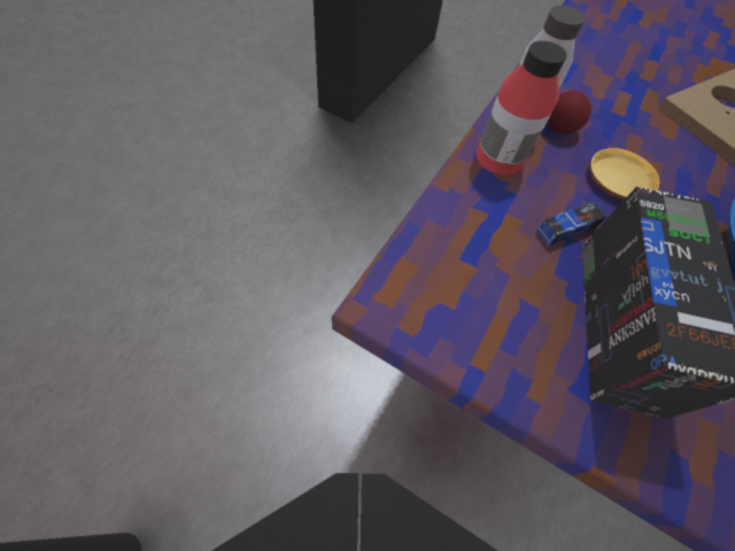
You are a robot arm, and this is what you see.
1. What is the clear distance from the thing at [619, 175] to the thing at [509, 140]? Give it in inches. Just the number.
2.5
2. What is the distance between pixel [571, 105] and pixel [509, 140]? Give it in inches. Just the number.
3.8
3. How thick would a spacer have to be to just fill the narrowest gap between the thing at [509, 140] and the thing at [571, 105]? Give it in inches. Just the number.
1.7
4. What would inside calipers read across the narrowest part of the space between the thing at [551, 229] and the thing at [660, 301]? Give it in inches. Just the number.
0.4
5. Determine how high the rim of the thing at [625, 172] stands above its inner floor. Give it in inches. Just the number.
0.3
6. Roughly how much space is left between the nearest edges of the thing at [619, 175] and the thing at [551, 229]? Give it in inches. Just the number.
1.3
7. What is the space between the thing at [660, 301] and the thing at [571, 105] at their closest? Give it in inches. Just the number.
5.4
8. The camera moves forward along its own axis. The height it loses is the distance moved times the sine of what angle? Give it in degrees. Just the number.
59
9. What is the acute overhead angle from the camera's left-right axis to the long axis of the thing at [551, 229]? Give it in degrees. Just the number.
24
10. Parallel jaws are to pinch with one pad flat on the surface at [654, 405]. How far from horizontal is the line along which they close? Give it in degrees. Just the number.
0
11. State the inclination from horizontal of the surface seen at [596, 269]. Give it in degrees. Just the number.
90
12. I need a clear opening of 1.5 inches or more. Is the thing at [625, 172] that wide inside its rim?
yep
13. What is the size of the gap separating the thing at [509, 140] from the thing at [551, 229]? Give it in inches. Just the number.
2.6
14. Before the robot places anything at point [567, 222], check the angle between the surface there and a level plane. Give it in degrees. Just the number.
0
